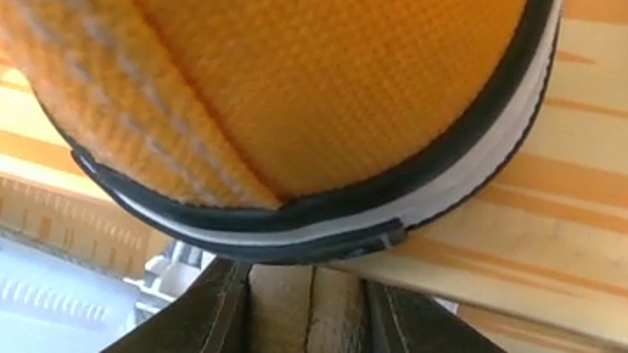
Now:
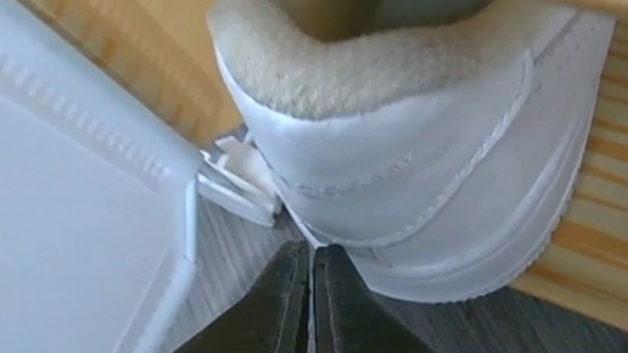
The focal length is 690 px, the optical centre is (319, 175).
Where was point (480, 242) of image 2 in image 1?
out of view
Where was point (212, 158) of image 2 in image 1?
[147, 283]
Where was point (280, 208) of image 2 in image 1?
hidden
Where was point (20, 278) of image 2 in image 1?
out of view
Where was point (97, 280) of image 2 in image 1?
out of view
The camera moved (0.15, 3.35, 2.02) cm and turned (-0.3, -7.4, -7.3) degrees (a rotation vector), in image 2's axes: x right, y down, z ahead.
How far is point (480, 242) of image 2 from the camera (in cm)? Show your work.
Match in image 1: out of view, so can't triangulate
Depth ≈ 15.0 cm
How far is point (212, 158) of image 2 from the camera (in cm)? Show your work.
Match in image 1: (147, 283)
Lens distortion: small
With the camera's turn undone = (147, 283) rotated by (0.3, 7.4, 7.3) degrees = (227, 260)
Parallax in y = 260 - 158 = 102 px
Pixels from centre = 260 - 175 = 85 px
Depth = (focal length · move down - pixels from centre · move ahead) / parallax = (690 · 3.35 - 85 · 2.02) / 102 = (2311.5 - 171.7) / 102 = 2139.8 / 102 = 21.0 cm
